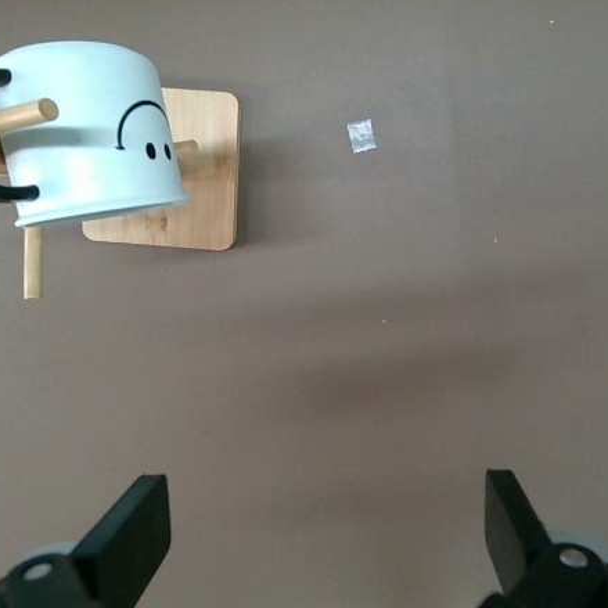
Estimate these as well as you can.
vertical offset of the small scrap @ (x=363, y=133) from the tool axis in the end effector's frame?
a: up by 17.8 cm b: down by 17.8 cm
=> a: up by 17.8 cm
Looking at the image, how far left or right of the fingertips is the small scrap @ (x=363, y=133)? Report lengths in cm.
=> right by 0.9 cm
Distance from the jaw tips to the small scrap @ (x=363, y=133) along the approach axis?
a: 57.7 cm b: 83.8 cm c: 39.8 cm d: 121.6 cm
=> c: 39.8 cm
